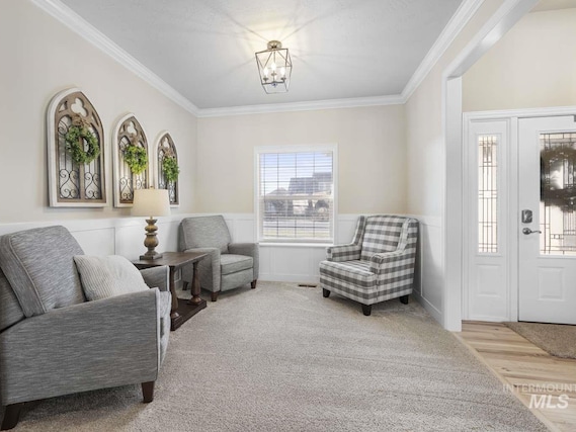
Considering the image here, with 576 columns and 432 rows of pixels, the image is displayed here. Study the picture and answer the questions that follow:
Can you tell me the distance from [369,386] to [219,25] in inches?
113

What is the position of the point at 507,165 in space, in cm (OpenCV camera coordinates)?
(209, -48, 297)

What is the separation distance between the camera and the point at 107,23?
2.39 m

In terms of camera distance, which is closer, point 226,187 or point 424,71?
point 424,71

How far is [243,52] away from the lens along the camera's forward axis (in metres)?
2.88

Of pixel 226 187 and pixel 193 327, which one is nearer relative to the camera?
pixel 193 327

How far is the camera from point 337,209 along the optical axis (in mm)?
4352

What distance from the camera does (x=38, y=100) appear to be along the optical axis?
80.8 inches

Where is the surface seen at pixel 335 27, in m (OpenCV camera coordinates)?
(0.39, -1.57, 2.54)

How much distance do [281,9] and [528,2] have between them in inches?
60.3

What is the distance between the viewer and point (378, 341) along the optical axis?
2514mm

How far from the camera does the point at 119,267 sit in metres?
1.97

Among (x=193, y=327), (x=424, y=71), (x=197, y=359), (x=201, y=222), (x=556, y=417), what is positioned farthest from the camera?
(x=201, y=222)

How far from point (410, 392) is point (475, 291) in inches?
66.1

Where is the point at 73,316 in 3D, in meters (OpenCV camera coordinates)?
(-1.09, 0.51, 1.50)

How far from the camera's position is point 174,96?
3.89 meters

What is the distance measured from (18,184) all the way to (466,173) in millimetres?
3656

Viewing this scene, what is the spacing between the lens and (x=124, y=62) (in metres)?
2.92

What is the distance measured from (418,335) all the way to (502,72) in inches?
102

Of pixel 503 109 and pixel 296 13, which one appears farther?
pixel 503 109

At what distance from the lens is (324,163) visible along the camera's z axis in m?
4.43

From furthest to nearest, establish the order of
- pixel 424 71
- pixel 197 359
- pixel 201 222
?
pixel 201 222
pixel 424 71
pixel 197 359

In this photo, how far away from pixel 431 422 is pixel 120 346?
5.46 feet
